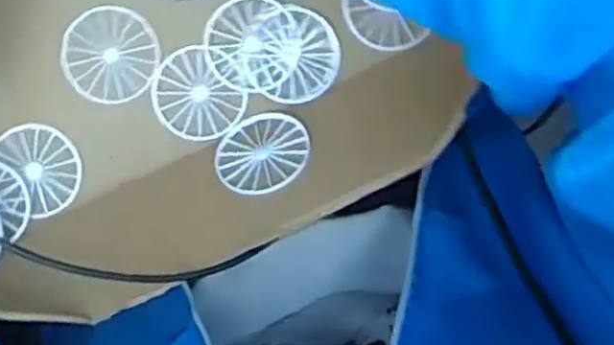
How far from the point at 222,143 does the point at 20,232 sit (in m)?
0.120

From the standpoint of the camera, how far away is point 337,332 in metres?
0.454

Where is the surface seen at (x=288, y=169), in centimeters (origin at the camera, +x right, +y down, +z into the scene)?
(-1.0, -0.2, 38.3)

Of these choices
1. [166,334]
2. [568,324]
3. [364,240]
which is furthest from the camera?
[364,240]

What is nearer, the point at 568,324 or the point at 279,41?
the point at 568,324

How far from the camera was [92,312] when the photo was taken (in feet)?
1.187

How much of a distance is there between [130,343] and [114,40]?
178 mm

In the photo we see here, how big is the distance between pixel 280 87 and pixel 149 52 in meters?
0.073

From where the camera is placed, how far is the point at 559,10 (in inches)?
10.71

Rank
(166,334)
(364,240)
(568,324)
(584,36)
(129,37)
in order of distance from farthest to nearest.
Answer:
(364,240) → (166,334) → (129,37) → (568,324) → (584,36)

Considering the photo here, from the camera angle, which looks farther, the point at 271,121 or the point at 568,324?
the point at 271,121

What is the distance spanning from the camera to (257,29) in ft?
1.302

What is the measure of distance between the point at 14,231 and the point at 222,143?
0.123 metres

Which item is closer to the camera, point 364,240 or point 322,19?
point 322,19

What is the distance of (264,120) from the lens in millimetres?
408

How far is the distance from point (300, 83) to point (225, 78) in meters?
0.041

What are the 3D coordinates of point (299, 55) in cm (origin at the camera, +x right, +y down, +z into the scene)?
(-0.4, -6.3, 40.2)

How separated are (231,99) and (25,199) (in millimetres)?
125

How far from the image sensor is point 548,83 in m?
0.281

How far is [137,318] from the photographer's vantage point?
17.89 inches

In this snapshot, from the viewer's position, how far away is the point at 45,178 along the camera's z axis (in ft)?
1.322

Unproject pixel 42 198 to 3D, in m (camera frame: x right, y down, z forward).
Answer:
(-0.145, 0.015, 0.405)

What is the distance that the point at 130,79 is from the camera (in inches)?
15.74
